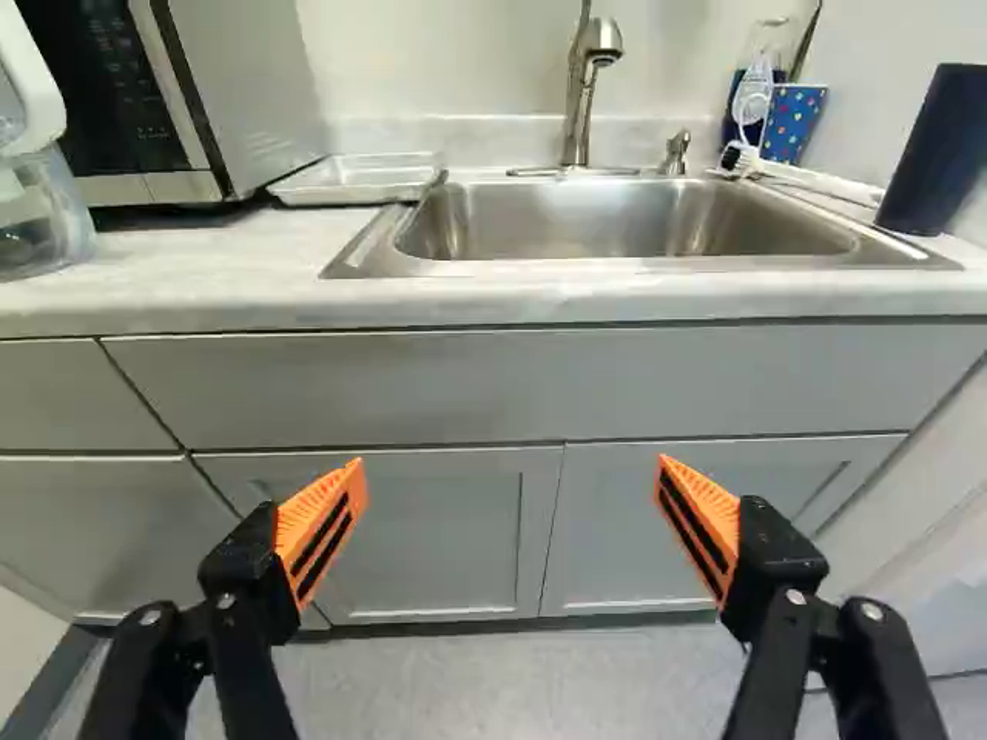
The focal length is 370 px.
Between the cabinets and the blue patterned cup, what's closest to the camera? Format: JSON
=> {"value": "cabinets"}
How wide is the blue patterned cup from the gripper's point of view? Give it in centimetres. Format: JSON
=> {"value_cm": 8.6}
